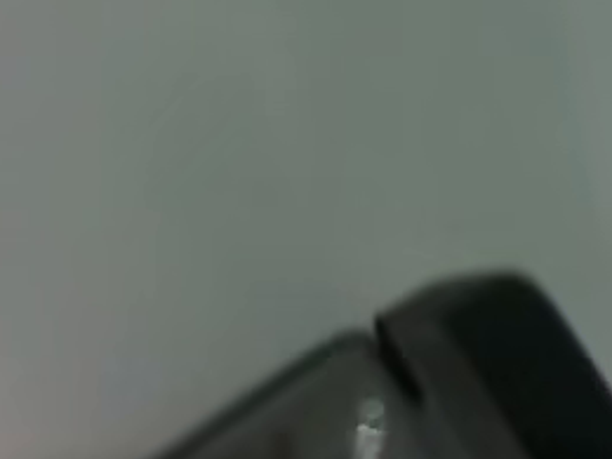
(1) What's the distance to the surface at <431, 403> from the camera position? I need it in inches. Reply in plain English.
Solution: Looks like 11.0 in.
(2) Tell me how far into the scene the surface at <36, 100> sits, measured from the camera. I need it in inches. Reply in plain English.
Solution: About 10.5 in from the camera.
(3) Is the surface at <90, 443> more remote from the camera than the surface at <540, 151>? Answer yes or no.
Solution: No
